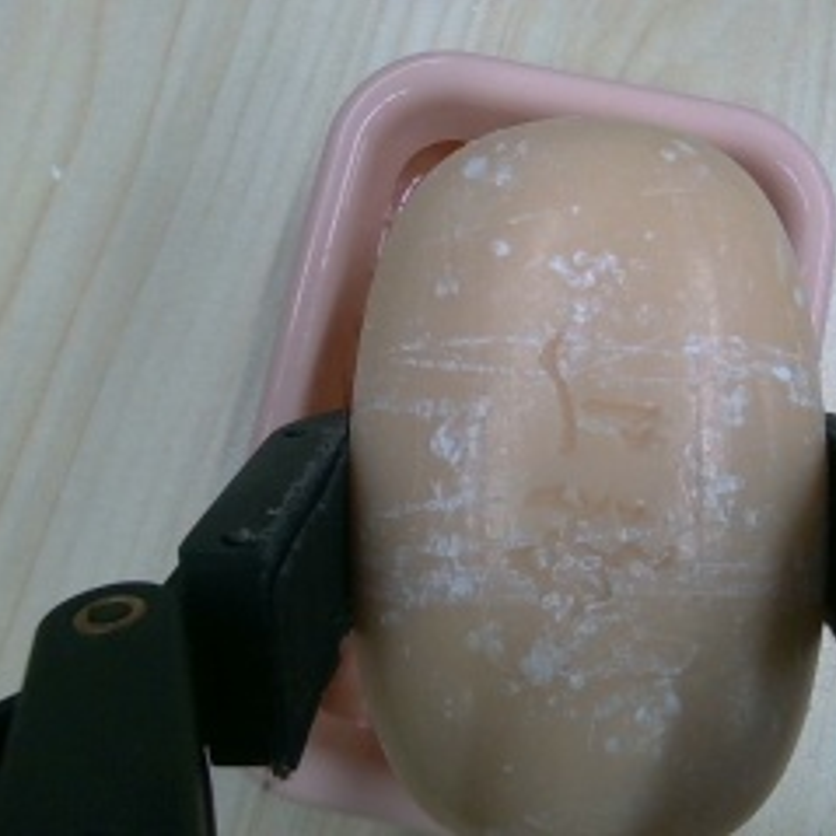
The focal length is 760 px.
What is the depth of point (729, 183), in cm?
8.5
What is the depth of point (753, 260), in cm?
8.2
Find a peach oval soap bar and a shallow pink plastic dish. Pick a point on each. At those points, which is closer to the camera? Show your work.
Peach oval soap bar: at (589, 418), depth ≈ 7.5 cm
Shallow pink plastic dish: at (445, 96), depth ≈ 12.8 cm
Comparison: 7.5 < 12.8
Answer: peach oval soap bar
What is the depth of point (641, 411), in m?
0.075
